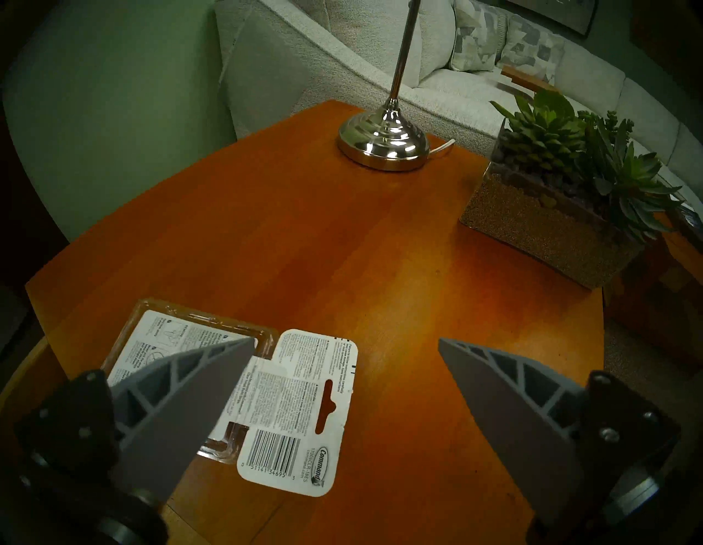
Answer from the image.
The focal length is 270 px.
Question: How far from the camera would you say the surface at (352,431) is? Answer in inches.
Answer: 7.1 inches.

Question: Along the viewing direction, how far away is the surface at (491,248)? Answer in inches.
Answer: 12.4 inches.

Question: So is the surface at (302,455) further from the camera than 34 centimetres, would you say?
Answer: No.

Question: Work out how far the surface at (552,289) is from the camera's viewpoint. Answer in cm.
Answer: 28.7 centimetres.

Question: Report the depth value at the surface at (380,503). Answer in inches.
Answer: 6.1 inches.

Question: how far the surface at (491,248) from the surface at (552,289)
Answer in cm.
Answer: 8.5 centimetres.

